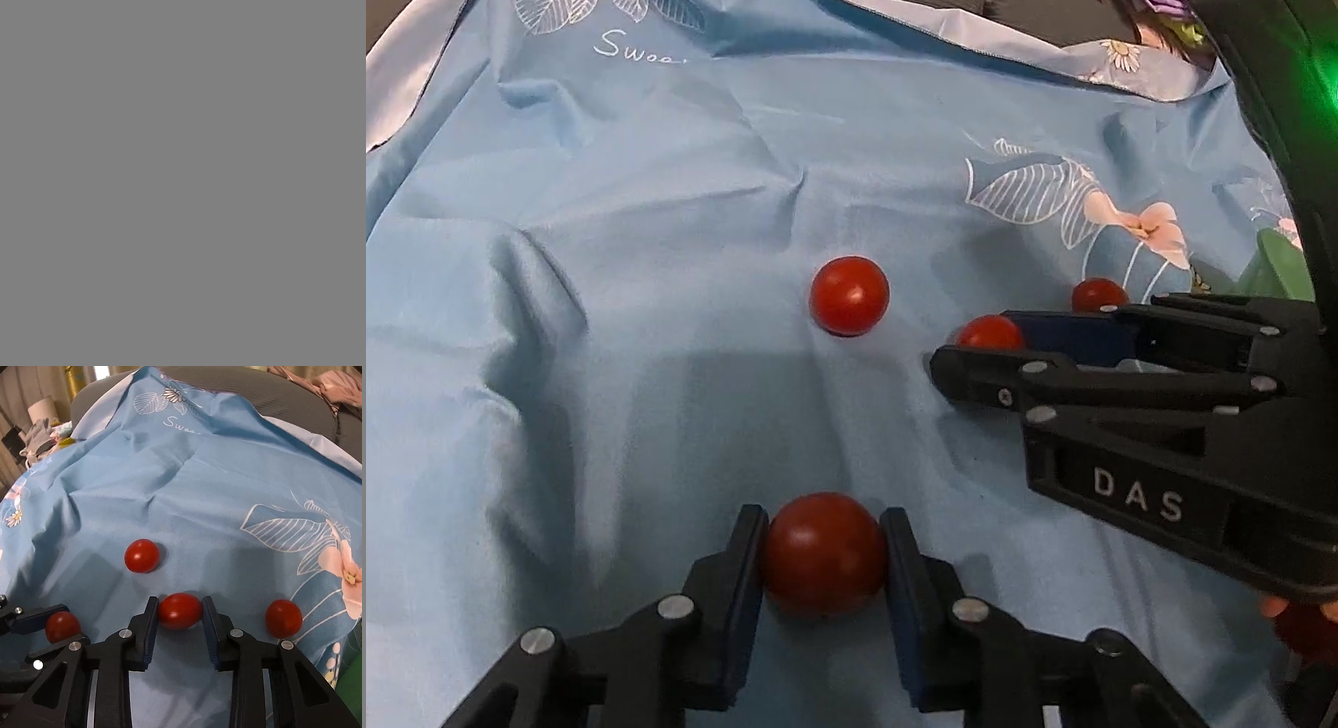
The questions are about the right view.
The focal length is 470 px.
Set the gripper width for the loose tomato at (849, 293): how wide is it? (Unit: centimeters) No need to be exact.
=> 3 cm.
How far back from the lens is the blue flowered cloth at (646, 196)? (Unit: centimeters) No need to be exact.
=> 15 cm.
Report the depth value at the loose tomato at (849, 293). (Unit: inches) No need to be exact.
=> 6 in.
